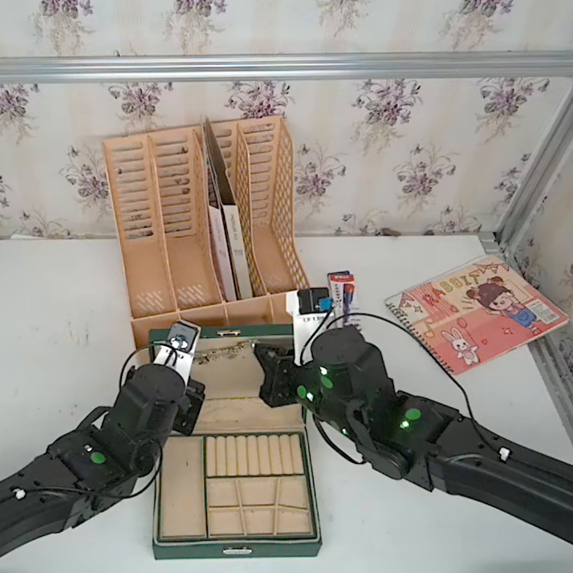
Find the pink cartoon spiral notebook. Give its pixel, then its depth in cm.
(474, 315), 110.3 cm
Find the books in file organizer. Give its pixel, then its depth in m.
(230, 219), 0.868 m
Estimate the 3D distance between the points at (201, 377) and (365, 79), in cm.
59.9
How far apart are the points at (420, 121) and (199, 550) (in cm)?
82.9
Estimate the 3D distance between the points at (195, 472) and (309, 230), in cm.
60.7
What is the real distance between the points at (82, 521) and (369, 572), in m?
0.46
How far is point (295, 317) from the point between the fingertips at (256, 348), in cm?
10.9
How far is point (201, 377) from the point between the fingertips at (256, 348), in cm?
11.7
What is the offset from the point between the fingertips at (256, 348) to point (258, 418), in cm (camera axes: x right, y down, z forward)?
1.2, 11.9, 11.3
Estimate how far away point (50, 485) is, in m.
0.55
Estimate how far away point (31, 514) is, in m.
0.52
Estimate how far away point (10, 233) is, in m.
1.25
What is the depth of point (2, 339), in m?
1.07
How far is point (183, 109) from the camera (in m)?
1.07
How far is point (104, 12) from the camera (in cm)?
92.8
